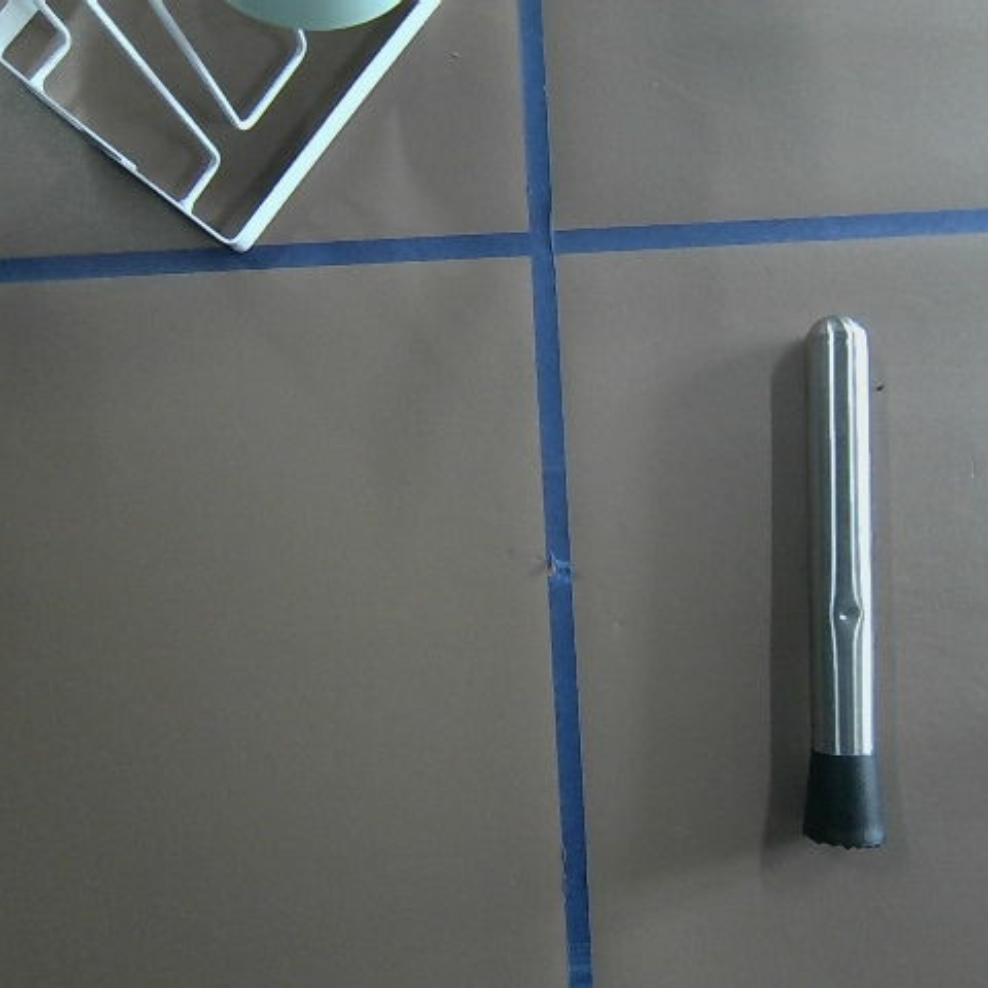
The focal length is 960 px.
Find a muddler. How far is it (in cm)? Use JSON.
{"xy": [836, 579], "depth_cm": 37.8}
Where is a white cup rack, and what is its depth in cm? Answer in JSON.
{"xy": [217, 106], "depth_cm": 38.8}
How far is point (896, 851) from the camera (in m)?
0.40
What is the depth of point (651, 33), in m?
0.39
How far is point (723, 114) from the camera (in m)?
0.40
